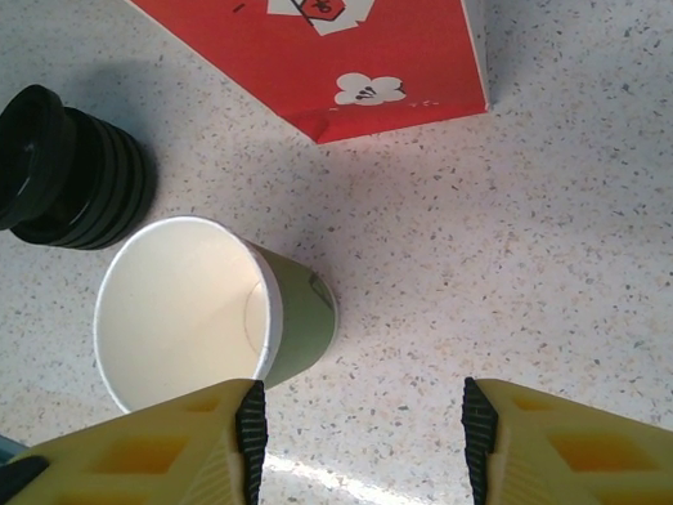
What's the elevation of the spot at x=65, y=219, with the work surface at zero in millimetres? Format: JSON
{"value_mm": 59}

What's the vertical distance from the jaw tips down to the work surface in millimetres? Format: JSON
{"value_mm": 191}

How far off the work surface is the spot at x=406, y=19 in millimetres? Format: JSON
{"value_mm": 108}

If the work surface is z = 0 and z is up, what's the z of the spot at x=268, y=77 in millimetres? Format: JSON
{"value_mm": 92}

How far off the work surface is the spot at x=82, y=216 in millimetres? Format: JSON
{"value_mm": 55}

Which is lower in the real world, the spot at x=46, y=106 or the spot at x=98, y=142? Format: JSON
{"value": "spot at x=98, y=142"}

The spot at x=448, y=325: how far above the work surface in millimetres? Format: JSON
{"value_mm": 0}

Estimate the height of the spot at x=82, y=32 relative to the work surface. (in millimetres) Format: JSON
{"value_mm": 0}

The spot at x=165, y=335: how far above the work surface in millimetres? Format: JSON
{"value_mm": 71}

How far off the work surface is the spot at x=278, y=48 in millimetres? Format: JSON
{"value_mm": 111}

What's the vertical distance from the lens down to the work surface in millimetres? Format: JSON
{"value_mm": 284}

